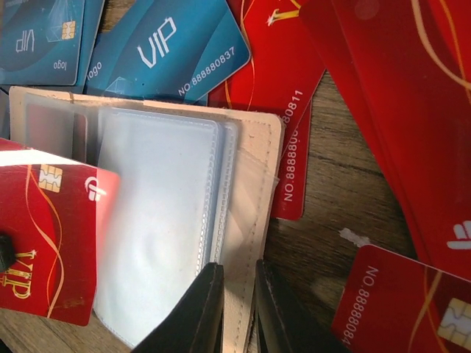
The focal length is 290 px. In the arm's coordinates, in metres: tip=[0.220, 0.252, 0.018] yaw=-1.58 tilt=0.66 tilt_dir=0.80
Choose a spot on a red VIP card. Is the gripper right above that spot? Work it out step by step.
Red VIP card: at (56, 198)
Going straight down, the gripper lands at: (240, 278)
Gap right in the picture ≈ -0.076 m
Gap up in the picture ≈ 0.025 m
Picture right, in the arm's axes = (cos(yaw), sin(yaw)) = (cos(-1.58), sin(-1.58)) = (-0.009, -1.000)
Picture up, in the arm's axes = (-sin(yaw), cos(yaw)) = (1.000, -0.009)
Move = gap right * picture right + gap up * picture up = -0.076 * (-0.009, -1.000) + 0.025 * (1.000, -0.009) = (0.026, 0.076) m
Target = tip + move = (0.220, 0.252) + (0.026, 0.076) = (0.246, 0.328) m
Distance to move = sqrt(0.026^2 + 0.076^2) = 0.080 m
Lined up (within 0.02 m)? 0.080 >= 0.02, so no
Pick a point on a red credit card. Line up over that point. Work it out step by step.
Red credit card: at (277, 84)
Going straight down, the gripper lands at: (240, 278)
Gap right in the picture ≈ 0.012 m
Gap up in the picture ≈ 0.064 m
Picture right, in the arm's axes = (cos(yaw), sin(yaw)) = (cos(-1.58), sin(-1.58)) = (-0.009, -1.000)
Picture up, in the arm's axes = (-sin(yaw), cos(yaw)) = (1.000, -0.009)
Move = gap right * picture right + gap up * picture up = 0.012 * (-0.009, -1.000) + 0.064 * (1.000, -0.009) = (0.064, -0.013) m
Target = tip + move = (0.220, 0.252) + (0.064, -0.013) = (0.284, 0.239) m
Distance to move = sqrt(0.064^2 + (-0.013)^2) = 0.065 m
Lined up before moving (within 0.02 m)? 0.065 >= 0.02, so no
